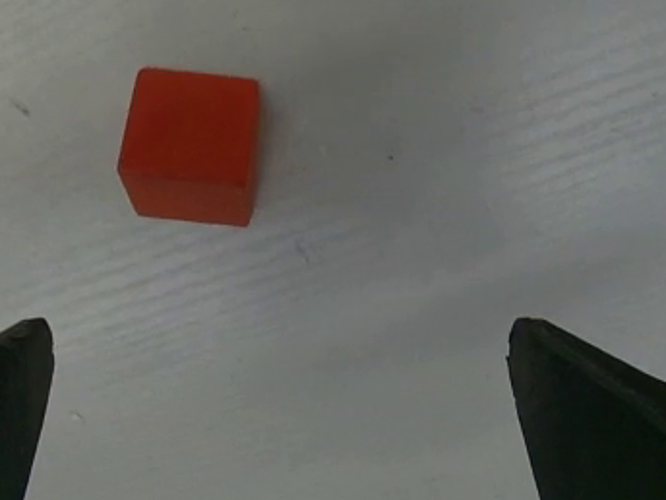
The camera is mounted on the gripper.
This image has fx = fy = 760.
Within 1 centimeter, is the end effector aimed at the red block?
No
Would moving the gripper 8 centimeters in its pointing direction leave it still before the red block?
No
